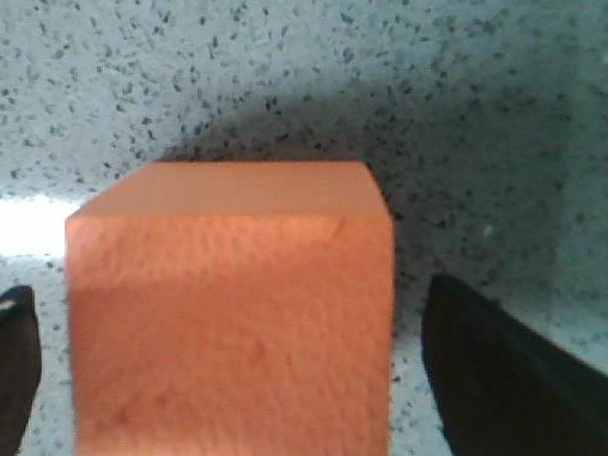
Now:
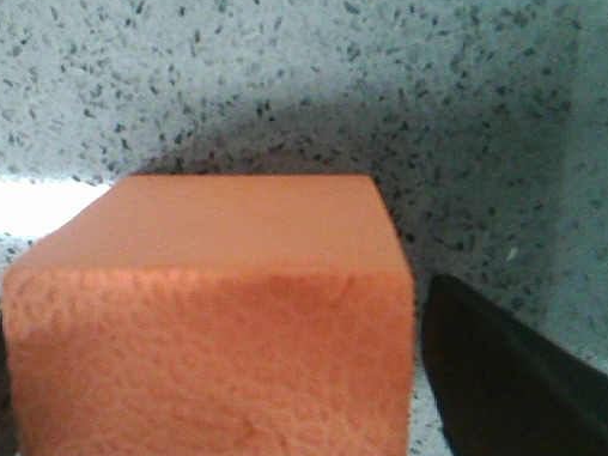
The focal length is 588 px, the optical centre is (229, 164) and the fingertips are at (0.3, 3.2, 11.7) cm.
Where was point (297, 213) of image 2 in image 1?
[300, 184]
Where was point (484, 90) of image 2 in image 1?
[460, 87]
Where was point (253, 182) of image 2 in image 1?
[261, 165]
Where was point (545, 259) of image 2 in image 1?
[516, 235]
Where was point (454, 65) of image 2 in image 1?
[433, 66]
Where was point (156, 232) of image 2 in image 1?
[183, 194]
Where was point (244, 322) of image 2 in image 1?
[256, 258]
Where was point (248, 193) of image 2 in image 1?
[257, 172]
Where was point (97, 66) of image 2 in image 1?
[129, 67]
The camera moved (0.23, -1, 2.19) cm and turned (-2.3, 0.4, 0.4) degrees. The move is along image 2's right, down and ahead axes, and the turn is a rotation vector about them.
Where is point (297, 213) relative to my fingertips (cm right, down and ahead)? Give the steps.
In image 1: (300, 184)
Lens distortion: small
With the camera's turn undone = (300, 184) rotated by (2.3, -0.4, -0.4) degrees = (296, 160)
Disparity in y = 160 - 213 = -53 px
Pixels from centre = 160 - 164 = -4 px
Depth = (focal length · move down - pixels from centre · move ahead) / disparity = (588 · (-1) - (-4) · 2.19) / (-53) = (-588 - (-8.76)) / (-53) = -579.24 / (-53) = 10.9 cm
Right of the camera = (x - centre x) · depth / focal length = (297 - 229) · 10.9 / 588 = 1.3 cm
Down from the camera = (y - centre y) · depth / focal length = (213 - 164) · 10.9 / 588 = 0.9 cm
From the fingertips = (right, down, depth) - fingertips = (1.3, 0.9, 10.9) - (0.3, 3.2, 11.7) = (1.0, -2.3, -0.8) cm
Between the fingers? no
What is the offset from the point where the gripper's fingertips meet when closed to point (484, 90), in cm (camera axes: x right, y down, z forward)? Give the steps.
In image 1: (460, 87)
Lens distortion: small
With the camera's turn undone = (460, 87) rotated by (2.3, -0.4, -0.4) degrees = (456, 61)
Disparity in y = 61 - 90 = -29 px
Pixels from centre = 61 - 164 = -103 px
Depth = (focal length · move down - pixels from centre · move ahead) / disparity = (588 · (-1) - (-103) · 2.19) / (-29) = (-588 - (-225.57)) / (-29) = -362.43 / (-29) = 12.5 cm
Right of the camera = (x - centre x) · depth / focal length = (484 - 229) · 12.5 / 588 = 5.4 cm
Down from the camera = (y - centre y) · depth / focal length = (90 - 164) · 12.5 / 588 = -1.6 cm
From the fingertips = (right, down, depth) - fingertips = (5.4, -1.6, 12.5) - (0.3, 3.2, 11.7) = (5.1, -4.8, 0.8) cm
Between the fingers? no
